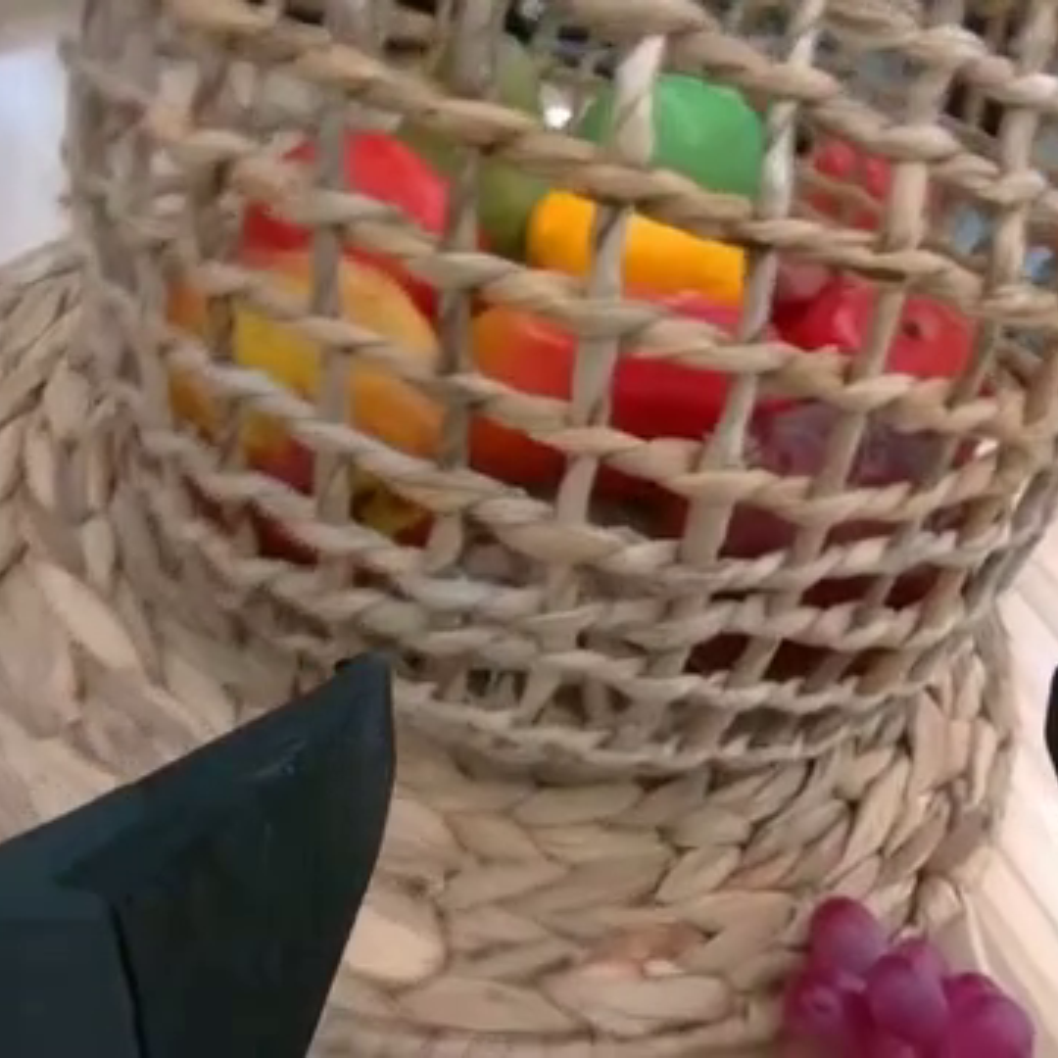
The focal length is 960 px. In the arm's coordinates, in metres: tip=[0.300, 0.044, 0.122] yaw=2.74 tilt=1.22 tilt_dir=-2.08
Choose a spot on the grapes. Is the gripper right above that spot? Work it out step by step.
Grapes: at (894, 1009)
Going straight down, the gripper lands: below the picture
Error right in the picture: about 0.074 m
Error up in the picture: about 0.013 m
Picture right, in the arm's axes = (cos(yaw), sin(yaw)) = (cos(2.74), sin(2.74)) = (-0.920, 0.391)
Picture up, in the arm's axes = (-sin(yaw), cos(yaw)) = (-0.391, -0.920)
Move = error right * picture right + error up * picture up = 0.074 * (-0.920, 0.391) + 0.013 * (-0.391, -0.920) = (-0.073, 0.017) m
New position = tip + move = (0.300, 0.044) + (-0.073, 0.017) = (0.227, 0.061) m
Length of the move = sqrt((-0.073)^2 + 0.017^2) = 0.075 m
Lined up (within 0.02 m)? 0.075 >= 0.02, so no
